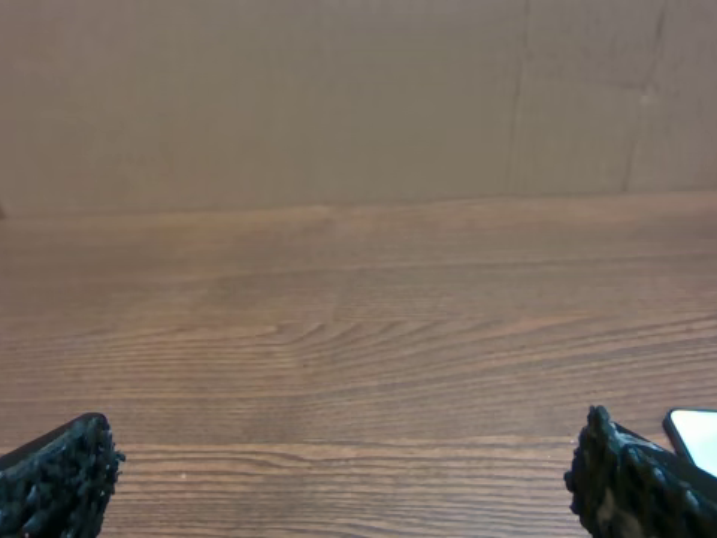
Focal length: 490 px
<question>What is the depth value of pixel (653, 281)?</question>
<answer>43.2 cm</answer>
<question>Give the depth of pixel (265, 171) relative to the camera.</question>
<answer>60.5 cm</answer>
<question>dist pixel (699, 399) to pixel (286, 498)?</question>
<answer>26.8 cm</answer>
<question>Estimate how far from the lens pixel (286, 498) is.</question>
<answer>26.9 cm</answer>
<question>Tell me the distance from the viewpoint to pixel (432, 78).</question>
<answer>54.9 cm</answer>
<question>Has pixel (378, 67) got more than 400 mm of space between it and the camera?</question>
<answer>yep</answer>
